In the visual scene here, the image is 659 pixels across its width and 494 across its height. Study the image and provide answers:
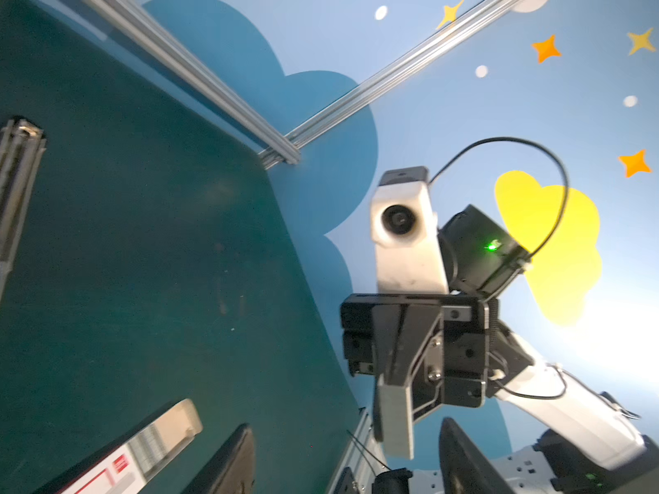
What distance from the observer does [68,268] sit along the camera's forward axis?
26.8 centimetres

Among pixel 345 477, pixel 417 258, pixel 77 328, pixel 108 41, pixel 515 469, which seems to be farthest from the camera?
pixel 345 477

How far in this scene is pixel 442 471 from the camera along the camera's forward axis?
0.081m

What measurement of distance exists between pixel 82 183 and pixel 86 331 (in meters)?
0.150

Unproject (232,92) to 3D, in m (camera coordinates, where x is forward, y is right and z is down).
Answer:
(0.535, -0.175, -0.262)

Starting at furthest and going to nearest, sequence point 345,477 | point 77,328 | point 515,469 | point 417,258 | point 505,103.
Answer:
1. point 505,103
2. point 345,477
3. point 515,469
4. point 77,328
5. point 417,258

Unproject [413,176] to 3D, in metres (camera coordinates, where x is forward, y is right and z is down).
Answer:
(0.165, 0.051, -0.039)

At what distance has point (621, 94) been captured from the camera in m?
0.517

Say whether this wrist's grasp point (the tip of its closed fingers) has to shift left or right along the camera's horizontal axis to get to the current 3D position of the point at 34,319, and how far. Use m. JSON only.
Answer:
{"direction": "left", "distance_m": 0.238}

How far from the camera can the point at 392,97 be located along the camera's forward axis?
2.132 feet

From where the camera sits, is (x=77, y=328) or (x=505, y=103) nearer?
(x=77, y=328)

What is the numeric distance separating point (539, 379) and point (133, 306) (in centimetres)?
41.6

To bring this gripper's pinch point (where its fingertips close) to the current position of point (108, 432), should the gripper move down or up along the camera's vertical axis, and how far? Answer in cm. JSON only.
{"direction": "down", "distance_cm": 9.1}

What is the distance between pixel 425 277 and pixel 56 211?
1.112 ft

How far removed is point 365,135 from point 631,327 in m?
0.669

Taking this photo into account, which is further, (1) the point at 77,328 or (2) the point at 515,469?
(2) the point at 515,469

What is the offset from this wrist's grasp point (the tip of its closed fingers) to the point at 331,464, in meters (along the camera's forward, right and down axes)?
(0.390, -0.001, 0.311)

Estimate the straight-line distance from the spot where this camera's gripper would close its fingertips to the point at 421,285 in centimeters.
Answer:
11.0

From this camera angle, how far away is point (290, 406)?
1.489 feet

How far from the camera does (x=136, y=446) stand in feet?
0.817

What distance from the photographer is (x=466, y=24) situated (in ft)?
1.905

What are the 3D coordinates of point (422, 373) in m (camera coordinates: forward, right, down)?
(0.150, 0.053, 0.067)

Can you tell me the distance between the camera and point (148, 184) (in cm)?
39.0

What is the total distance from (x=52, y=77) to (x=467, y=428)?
2.855 feet

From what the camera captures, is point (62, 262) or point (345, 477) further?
point (345, 477)

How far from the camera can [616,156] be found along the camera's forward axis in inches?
20.33

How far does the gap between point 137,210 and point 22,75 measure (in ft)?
0.491
